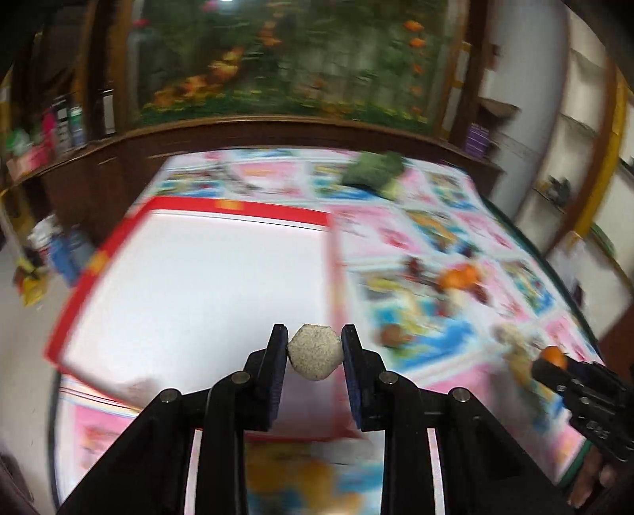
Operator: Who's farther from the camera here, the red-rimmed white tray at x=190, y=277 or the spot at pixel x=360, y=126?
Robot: My answer is the spot at pixel x=360, y=126.
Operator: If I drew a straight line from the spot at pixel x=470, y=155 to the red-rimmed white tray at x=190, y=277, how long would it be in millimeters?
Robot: The distance is about 1565 mm.
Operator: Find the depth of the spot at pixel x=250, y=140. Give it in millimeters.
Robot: Its depth is about 1008 mm.
